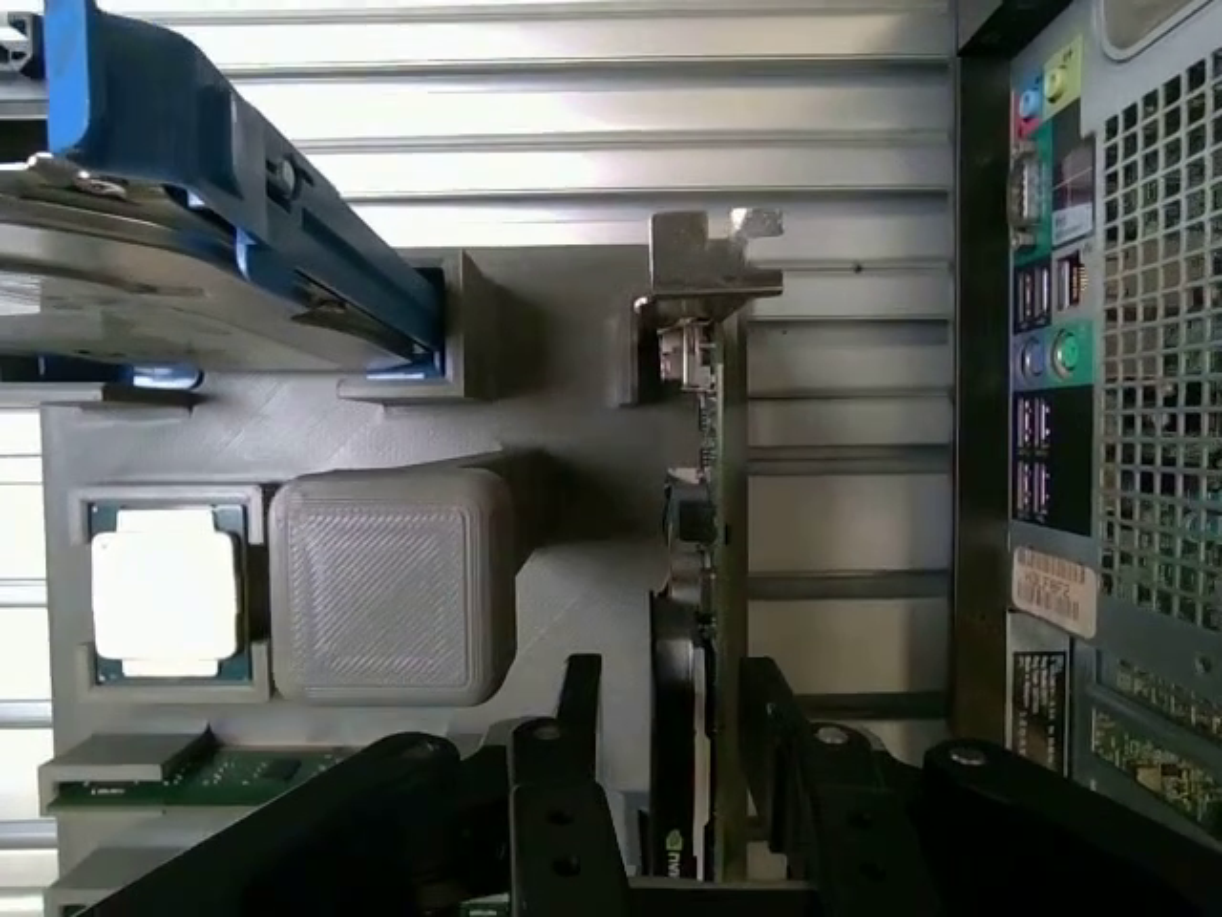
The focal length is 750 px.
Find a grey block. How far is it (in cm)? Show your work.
Position in the image: (390, 585)
Opposite edges: (392, 470), (392, 703)
Size in the image = 703 - 470 = 233 px
True size ≈ 2.8 cm
Depth = focal length * true size / size in the image = 750 * 2.8 / 233 = 9.0 cm
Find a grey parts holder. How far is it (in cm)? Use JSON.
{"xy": [554, 499], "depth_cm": 23.1}
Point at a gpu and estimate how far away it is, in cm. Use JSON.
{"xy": [694, 574], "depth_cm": 15.8}
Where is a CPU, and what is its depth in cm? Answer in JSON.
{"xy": [168, 589], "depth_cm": 21.6}
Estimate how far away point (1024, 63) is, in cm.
20.6
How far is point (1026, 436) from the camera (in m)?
0.21
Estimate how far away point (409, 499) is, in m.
0.09
